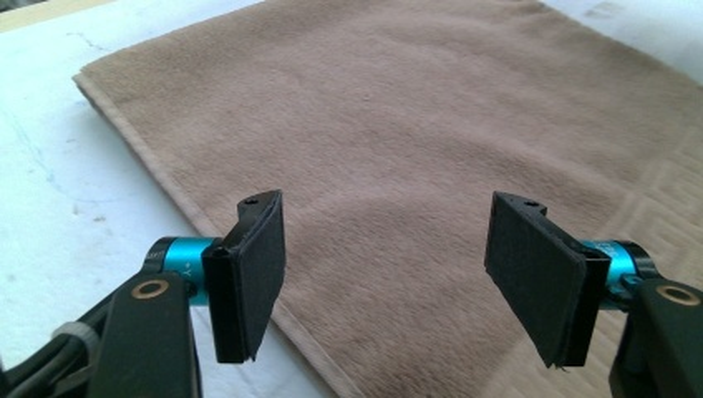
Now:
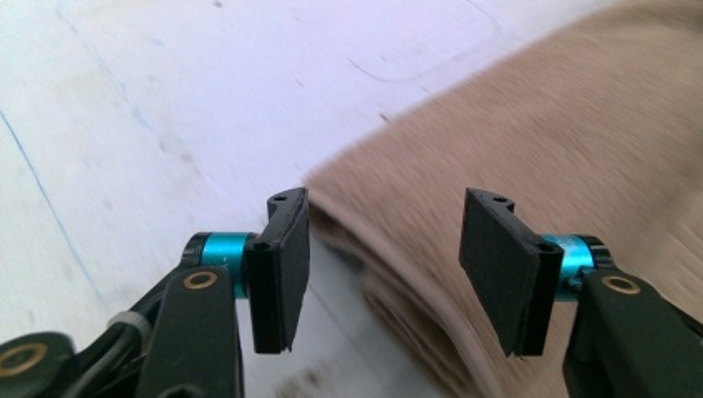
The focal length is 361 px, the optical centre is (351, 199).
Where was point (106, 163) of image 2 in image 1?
[15, 234]
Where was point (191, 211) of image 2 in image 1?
[100, 274]
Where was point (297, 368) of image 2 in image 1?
out of view
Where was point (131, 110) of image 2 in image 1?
[47, 175]
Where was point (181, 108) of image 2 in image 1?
[98, 167]
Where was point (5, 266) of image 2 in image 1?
out of view
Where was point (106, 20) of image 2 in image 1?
[29, 86]
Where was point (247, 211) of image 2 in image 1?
hidden
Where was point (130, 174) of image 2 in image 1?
[39, 243]
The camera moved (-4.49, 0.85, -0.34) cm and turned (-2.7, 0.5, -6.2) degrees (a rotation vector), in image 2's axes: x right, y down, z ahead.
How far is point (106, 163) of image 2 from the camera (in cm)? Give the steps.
In image 1: (15, 234)
Lens distortion: small
With the camera's turn undone = (15, 234) rotated by (2.7, -0.5, 6.2) degrees = (9, 180)
Disparity in x = 9 - 106 = -97 px
Pixels from centre = 9 - 351 = -342 px
Depth = (focal length × move right - pixels from centre × move ahead) / disparity = (361 × (-4.49) - (-342) × (-0.34)) / (-97) = (-1620.89 - 116.28) / (-97) = -1737.17 / (-97) = 17.9 cm
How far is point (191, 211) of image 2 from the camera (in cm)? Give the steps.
In image 1: (100, 274)
Lens distortion: small
With the camera's turn undone = (100, 274) rotated by (2.7, -0.5, 6.2) degrees = (91, 229)
Disparity in x = 91 - 191 = -100 px
Pixels from centre = 91 - 351 = -260 px
Depth = (focal length × move right - pixels from centre × move ahead) / disparity = (361 × (-4.49) - (-260) × (-0.34)) / (-100) = (-1620.89 - 88.4) / (-100) = -1709.29 / (-100) = 17.1 cm
